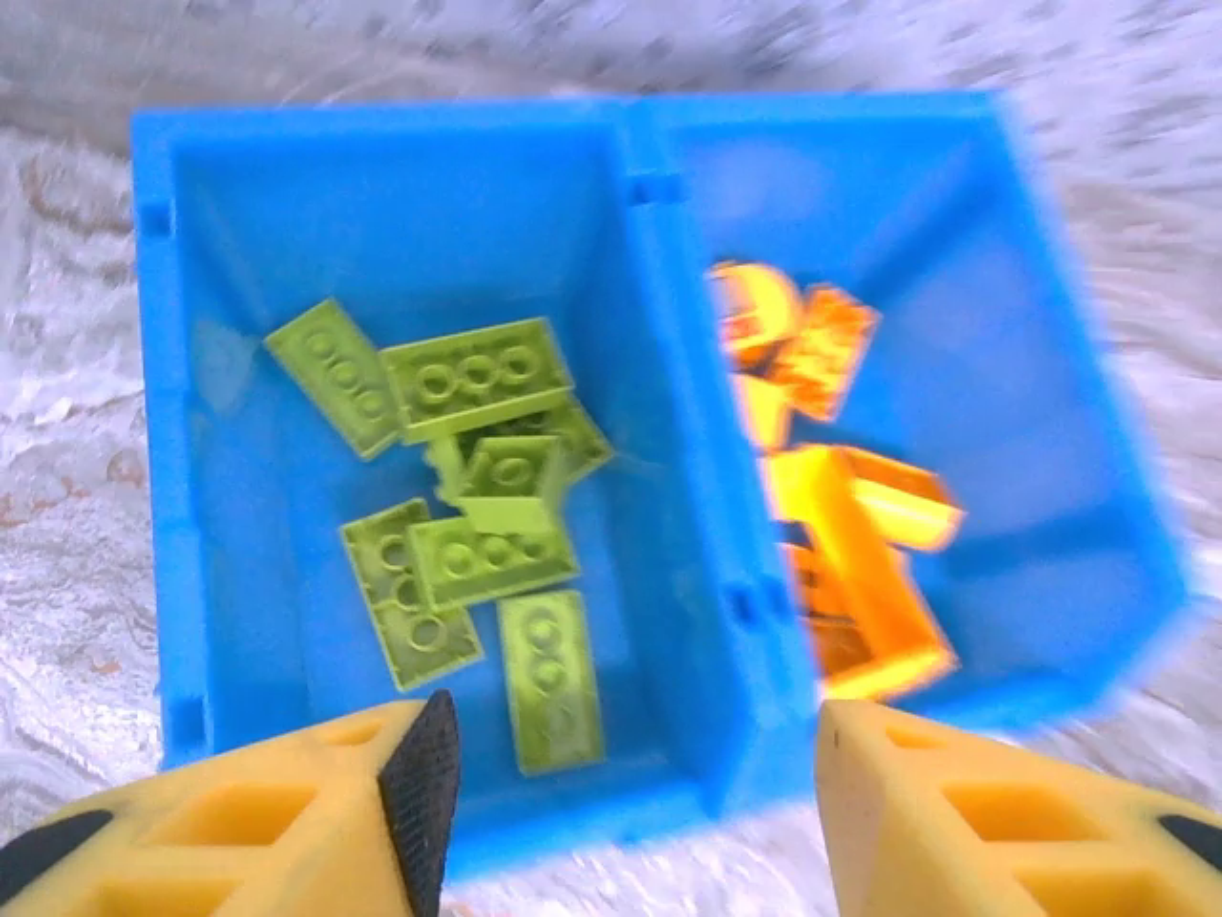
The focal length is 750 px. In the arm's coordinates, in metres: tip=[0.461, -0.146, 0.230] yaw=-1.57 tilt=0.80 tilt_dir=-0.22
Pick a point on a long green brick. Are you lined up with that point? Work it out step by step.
Long green brick: pixel (482, 377)
Going straight down, the gripper lands at: (514, 722)
Offset right in the picture: about -0.021 m
Offset up in the picture: about 0.123 m
Picture right, in the arm's axes = (cos(yaw), sin(yaw)) = (cos(-1.57), sin(-1.57)) = (0.001, -1.000)
Picture up, in the arm's axes = (-sin(yaw), cos(yaw)) = (1.000, 0.001)
Move = offset right * picture right + offset up * picture up = -0.021 * (0.001, -1.000) + 0.123 * (1.000, 0.001) = (0.123, 0.021) m
Goal = tip + move = (0.461, -0.146) + (0.123, 0.021) = (0.584, -0.125) m
Length of the move = sqrt(0.123^2 + 0.021^2) = 0.125 m
Lined up (within 0.02 m)? 0.125 >= 0.02, so no
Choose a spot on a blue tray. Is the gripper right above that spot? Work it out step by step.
Blue tray: pixel (447, 218)
Going straight down, the gripper lands at: (514, 722)
Offset right in the picture: about -0.037 m
Offset up in the picture: about 0.174 m
Picture right, in the arm's axes = (cos(yaw), sin(yaw)) = (cos(-1.57), sin(-1.57)) = (0.001, -1.000)
Picture up, in the arm's axes = (-sin(yaw), cos(yaw)) = (1.000, 0.001)
Move = offset right * picture right + offset up * picture up = -0.037 * (0.001, -1.000) + 0.174 * (1.000, 0.001) = (0.174, 0.037) m
Goal = tip + move = (0.461, -0.146) + (0.174, 0.037) = (0.635, -0.109) m
Length of the move = sqrt(0.174^2 + 0.037^2) = 0.178 m
Lined up (within 0.02 m)? 0.178 >= 0.02, so no
